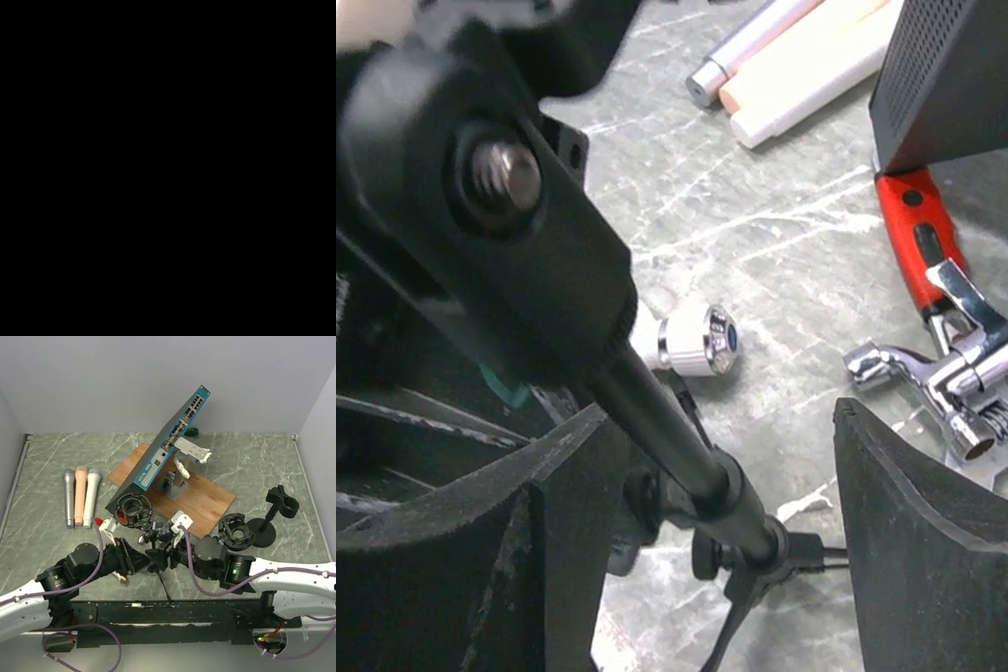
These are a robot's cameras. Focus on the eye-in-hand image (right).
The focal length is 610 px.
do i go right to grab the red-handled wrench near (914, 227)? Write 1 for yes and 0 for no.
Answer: 1
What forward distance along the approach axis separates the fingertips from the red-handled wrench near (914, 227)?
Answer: 0.194 m
